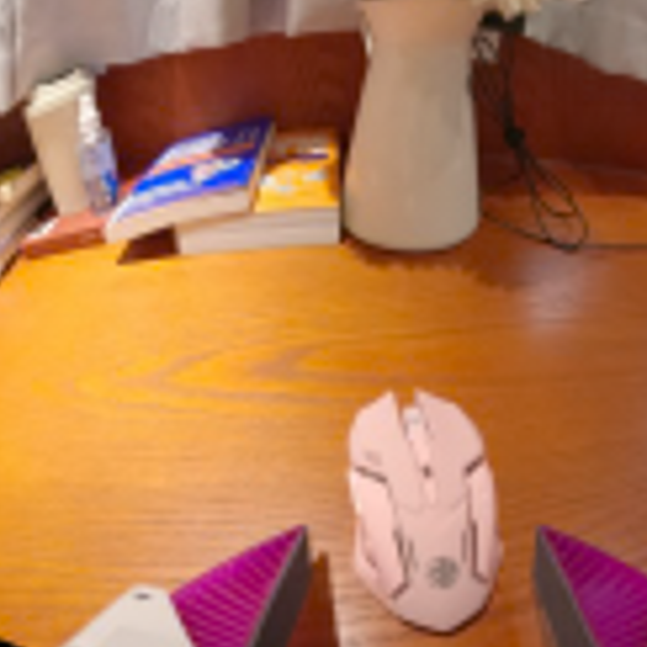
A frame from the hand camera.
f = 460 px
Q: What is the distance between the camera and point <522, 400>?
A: approximately 10.4 in
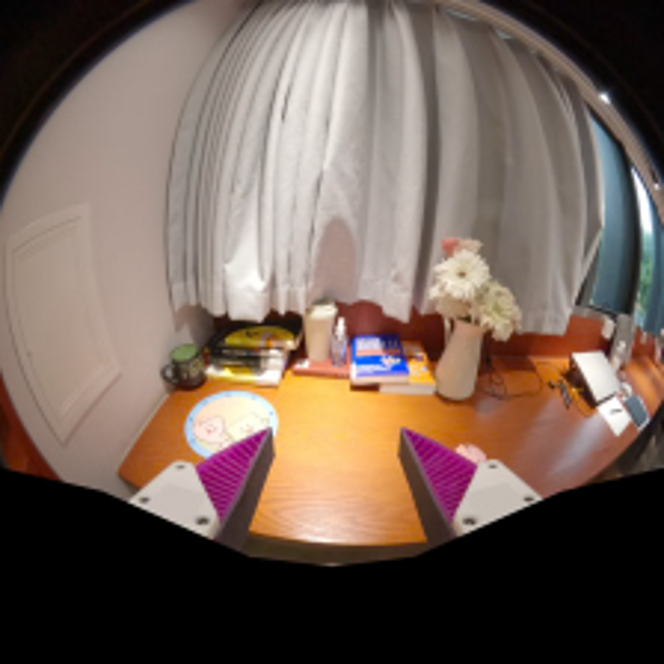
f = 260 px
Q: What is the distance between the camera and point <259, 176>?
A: approximately 18.9 in
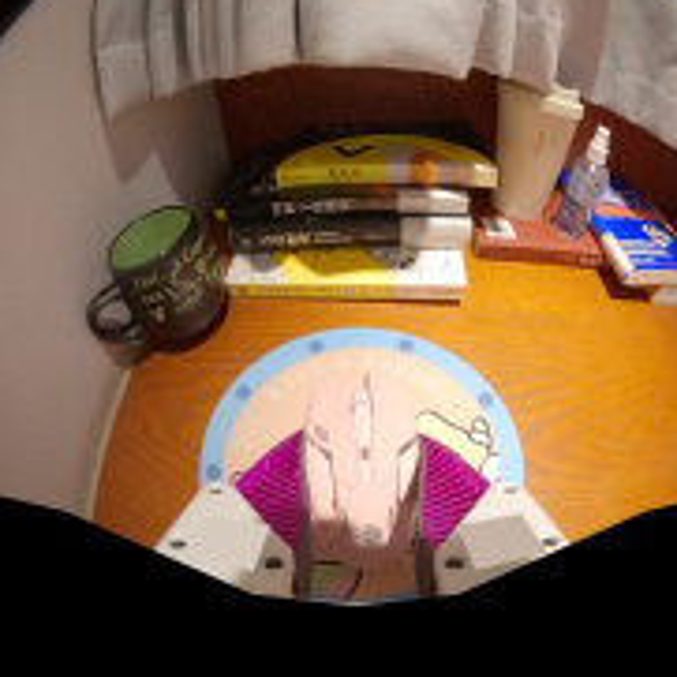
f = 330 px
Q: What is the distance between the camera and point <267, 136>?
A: approximately 14.6 in
